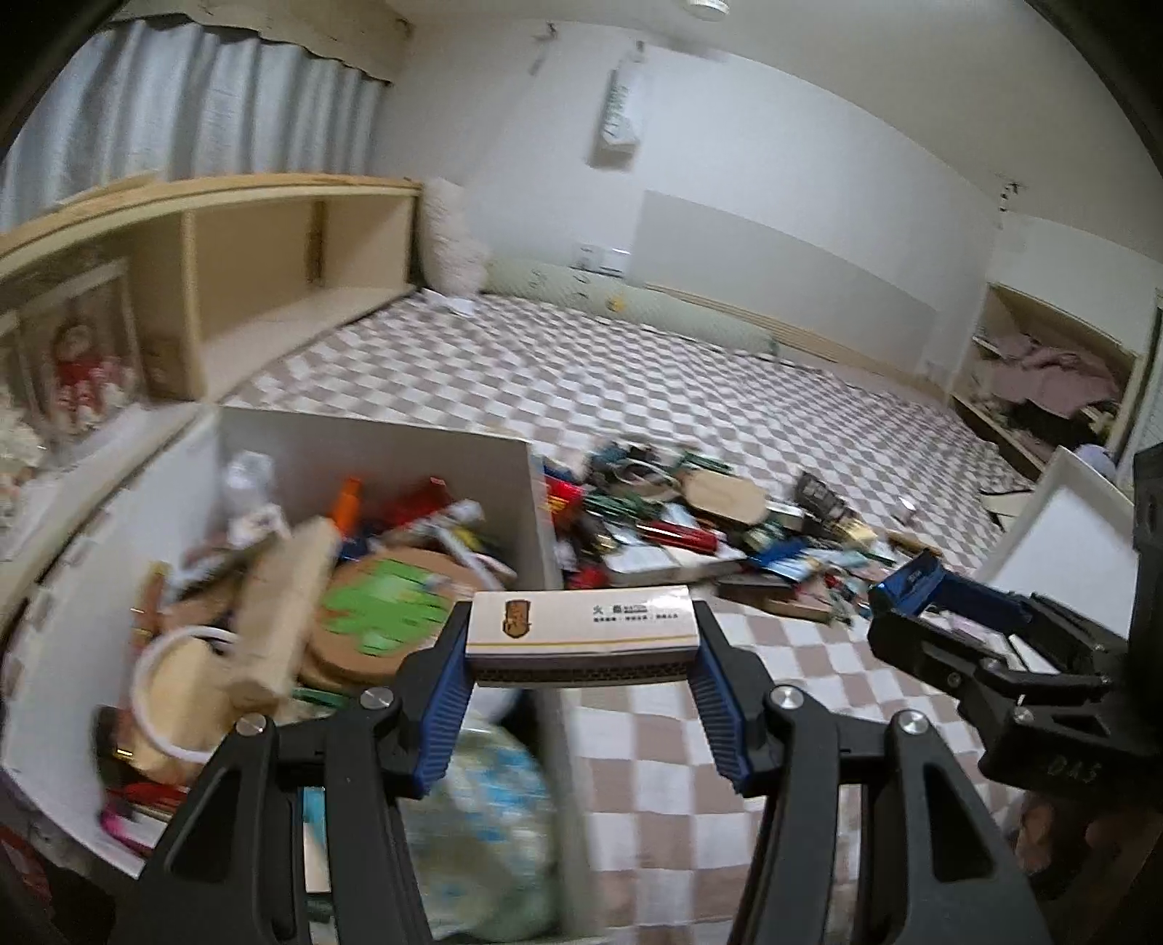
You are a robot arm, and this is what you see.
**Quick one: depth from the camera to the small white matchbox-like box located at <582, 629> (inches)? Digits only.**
3.9

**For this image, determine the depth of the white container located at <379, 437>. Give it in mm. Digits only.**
301

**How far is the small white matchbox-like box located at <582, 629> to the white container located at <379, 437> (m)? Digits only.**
0.258

